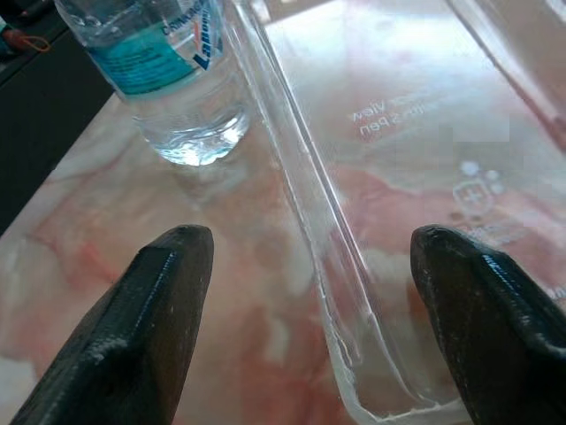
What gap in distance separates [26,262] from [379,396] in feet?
0.528

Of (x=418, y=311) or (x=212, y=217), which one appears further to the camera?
(x=212, y=217)

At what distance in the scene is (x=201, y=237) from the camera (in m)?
0.095

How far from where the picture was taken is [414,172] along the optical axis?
5.42 inches

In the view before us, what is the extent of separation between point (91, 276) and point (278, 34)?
170mm

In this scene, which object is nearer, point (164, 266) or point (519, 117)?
point (164, 266)

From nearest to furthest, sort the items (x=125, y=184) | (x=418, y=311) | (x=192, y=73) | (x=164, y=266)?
(x=164, y=266) < (x=418, y=311) < (x=192, y=73) < (x=125, y=184)

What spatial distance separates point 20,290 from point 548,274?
0.199m

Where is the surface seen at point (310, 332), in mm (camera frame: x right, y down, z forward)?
(8, 39, 112)

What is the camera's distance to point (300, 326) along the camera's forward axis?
114mm

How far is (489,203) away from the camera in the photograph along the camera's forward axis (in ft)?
0.402

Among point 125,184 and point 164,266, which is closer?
point 164,266

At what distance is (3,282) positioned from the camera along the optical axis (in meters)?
0.160

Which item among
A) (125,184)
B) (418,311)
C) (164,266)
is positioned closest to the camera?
(164,266)

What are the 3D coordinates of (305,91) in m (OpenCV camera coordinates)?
(0.010, -0.059, 0.183)

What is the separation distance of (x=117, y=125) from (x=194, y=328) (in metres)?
0.164

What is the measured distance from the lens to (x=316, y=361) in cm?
10.6

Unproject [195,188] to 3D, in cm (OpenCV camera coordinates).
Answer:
(-4.1, -0.9, 16.4)

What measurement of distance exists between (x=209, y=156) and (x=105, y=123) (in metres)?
0.091

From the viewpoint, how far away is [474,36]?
0.576ft

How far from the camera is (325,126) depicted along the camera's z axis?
16.5 cm

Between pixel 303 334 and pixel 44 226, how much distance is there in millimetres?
141

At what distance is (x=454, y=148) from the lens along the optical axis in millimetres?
139
